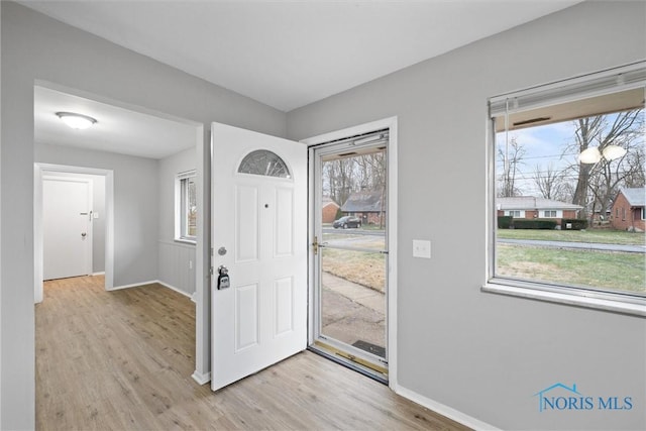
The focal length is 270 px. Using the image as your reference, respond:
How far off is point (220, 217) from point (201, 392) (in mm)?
1310

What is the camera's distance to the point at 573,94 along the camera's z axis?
4.81ft

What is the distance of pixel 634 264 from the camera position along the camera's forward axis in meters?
1.35

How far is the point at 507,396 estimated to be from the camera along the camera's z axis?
5.19 ft

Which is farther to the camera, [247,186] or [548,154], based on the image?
[247,186]

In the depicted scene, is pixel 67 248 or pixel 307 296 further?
pixel 67 248

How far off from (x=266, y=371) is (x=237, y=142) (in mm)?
1901

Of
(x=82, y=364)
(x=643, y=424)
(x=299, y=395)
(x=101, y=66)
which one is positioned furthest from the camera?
(x=82, y=364)

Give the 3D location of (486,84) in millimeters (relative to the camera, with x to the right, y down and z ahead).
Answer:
(1000, -805, 1660)

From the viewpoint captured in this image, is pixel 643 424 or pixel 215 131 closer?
pixel 643 424

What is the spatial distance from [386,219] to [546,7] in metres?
1.54

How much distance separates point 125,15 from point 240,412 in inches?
98.3

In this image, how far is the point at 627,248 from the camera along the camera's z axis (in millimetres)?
1364

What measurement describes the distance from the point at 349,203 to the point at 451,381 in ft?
5.04

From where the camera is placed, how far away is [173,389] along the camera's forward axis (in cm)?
205

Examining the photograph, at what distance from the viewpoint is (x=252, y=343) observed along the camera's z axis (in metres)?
2.23

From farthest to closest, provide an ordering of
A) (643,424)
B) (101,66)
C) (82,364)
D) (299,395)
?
1. (82,364)
2. (299,395)
3. (101,66)
4. (643,424)

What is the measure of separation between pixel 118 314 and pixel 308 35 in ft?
13.0

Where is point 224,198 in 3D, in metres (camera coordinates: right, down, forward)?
(-0.75, -0.13, 2.05)

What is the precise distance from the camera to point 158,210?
17.0ft

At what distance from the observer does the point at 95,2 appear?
4.58 feet

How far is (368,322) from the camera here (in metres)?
2.50

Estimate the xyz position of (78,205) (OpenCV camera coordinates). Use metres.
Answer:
(-4.93, -0.20, 5.45)
